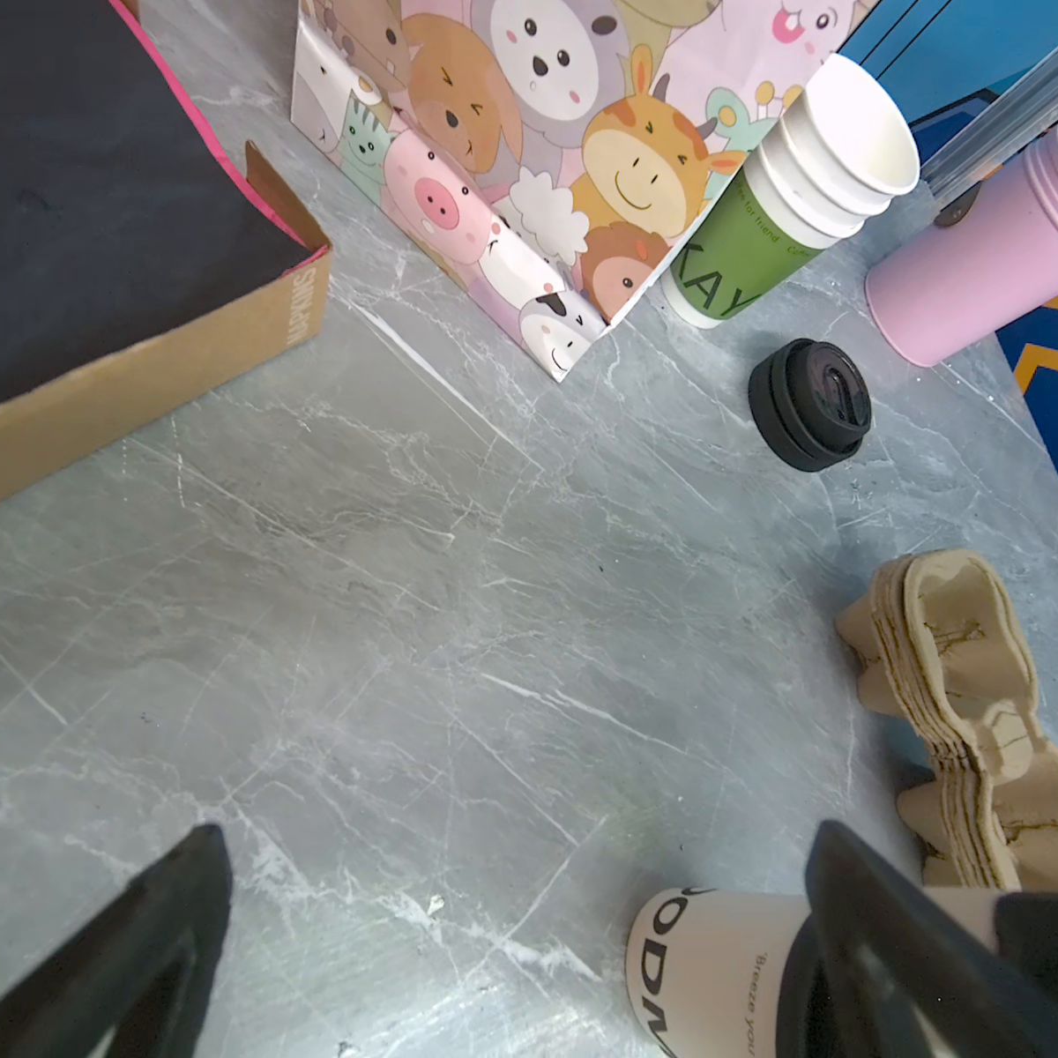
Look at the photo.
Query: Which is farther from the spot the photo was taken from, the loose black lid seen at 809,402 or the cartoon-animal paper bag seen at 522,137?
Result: The loose black lid.
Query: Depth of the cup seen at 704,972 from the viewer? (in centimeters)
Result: 22.9 centimeters.
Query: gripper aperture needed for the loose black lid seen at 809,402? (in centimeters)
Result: 8.9 centimeters.
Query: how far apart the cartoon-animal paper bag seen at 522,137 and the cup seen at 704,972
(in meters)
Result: 0.333 meters.
